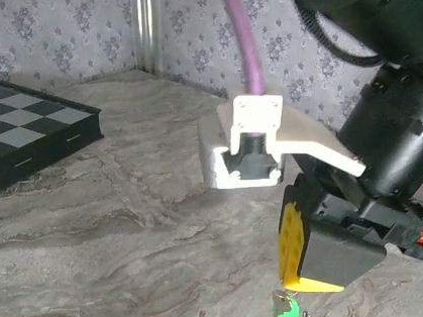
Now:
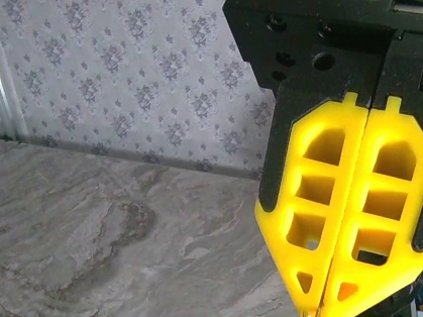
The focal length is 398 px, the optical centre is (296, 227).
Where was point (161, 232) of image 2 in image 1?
hidden
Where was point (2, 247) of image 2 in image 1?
[130, 156]
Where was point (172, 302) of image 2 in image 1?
[274, 237]
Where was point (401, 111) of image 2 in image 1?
out of view
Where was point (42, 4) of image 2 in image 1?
out of view
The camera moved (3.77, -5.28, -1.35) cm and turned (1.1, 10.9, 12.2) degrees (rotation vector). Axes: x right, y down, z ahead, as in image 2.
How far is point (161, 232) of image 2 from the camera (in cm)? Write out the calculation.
Match in image 1: hidden, so can't triangulate
Depth by eye ≈ 56.6 cm
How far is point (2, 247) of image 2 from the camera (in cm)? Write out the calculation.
Match in image 1: (130, 156)
Lens distortion: too large to triangulate
Depth by eye ≈ 50.6 cm
